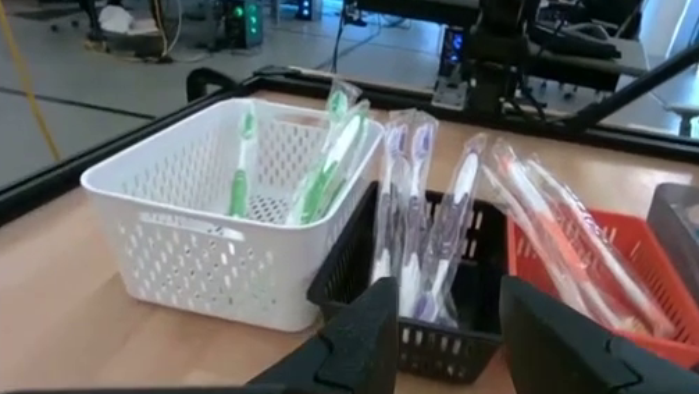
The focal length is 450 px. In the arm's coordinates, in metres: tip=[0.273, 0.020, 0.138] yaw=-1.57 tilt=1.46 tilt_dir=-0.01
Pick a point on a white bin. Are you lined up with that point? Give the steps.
White bin: at (217, 265)
Spot straight below the gripper: below the image
Offset right in the image ≈ -0.106 m
Offset up in the image ≈ 0.122 m
Image right, in the arm's axes = (cos(yaw), sin(yaw)) = (cos(-1.57), sin(-1.57)) = (0.001, -1.000)
Image up, in the arm's axes = (-sin(yaw), cos(yaw)) = (1.000, 0.001)
Move = offset right × image right + offset up × image up = -0.106 × (0.001, -1.000) + 0.122 × (1.000, 0.001) = (0.122, 0.106) m
Target = tip + move = (0.273, 0.020) + (0.122, 0.106) = (0.395, 0.126) m
Distance to move = √(0.122² + 0.106²) = 0.162 m
Lined up (within 0.02 m)? 0.162 ≥ 0.02, so no
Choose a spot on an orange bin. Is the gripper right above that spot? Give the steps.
Orange bin: at (694, 345)
Spot straight below the gripper: below the image
Offset right in the image ≈ 0.162 m
Offset up in the image ≈ 0.099 m
Image right, in the arm's axes = (cos(yaw), sin(yaw)) = (cos(-1.57), sin(-1.57)) = (0.001, -1.000)
Image up, in the arm's axes = (-sin(yaw), cos(yaw)) = (1.000, 0.001)
Move = offset right × image right + offset up × image up = 0.162 × (0.001, -1.000) + 0.099 × (1.000, 0.001) = (0.099, -0.162) m
Target = tip + move = (0.273, 0.020) + (0.099, -0.162) = (0.372, -0.142) m
Distance to move = √(0.099² + (-0.162)²) = 0.190 m
Lined up (within 0.02 m)? 0.190 ≥ 0.02, so no
